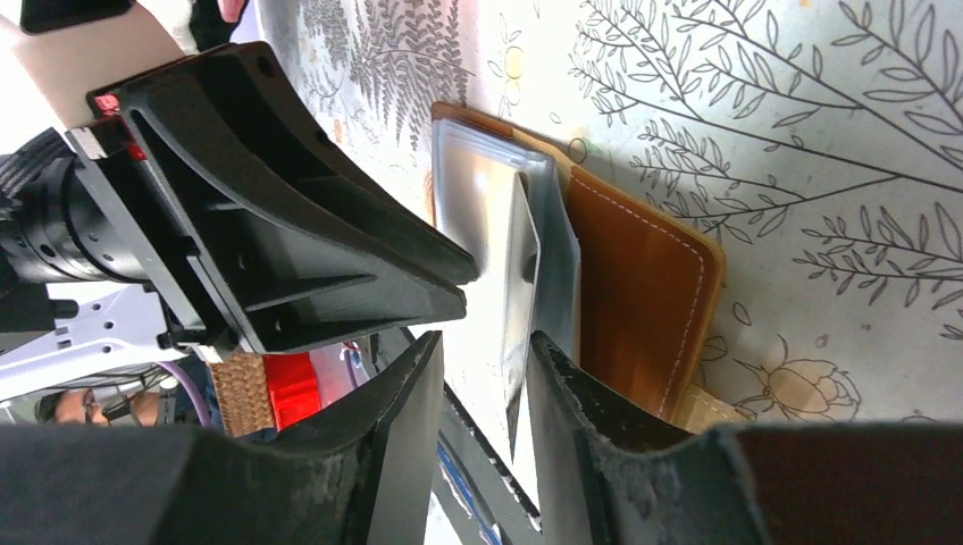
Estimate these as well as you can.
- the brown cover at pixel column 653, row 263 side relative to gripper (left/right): right
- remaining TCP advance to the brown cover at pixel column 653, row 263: 0.4 inches
